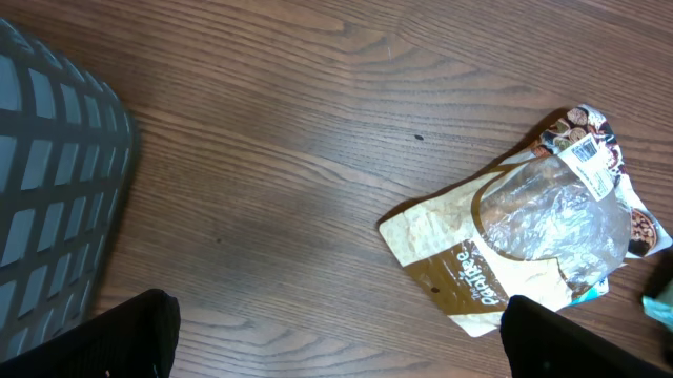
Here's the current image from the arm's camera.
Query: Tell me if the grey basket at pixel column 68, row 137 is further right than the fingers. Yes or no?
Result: No.
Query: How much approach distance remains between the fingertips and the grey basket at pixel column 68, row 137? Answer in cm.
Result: 10.6 cm.
